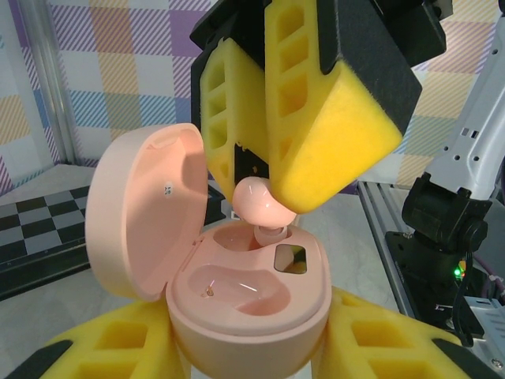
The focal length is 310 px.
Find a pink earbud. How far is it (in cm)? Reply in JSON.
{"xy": [260, 205], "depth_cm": 8.4}
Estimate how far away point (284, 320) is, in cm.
5.9
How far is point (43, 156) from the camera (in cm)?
74.4
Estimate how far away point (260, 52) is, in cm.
12.0
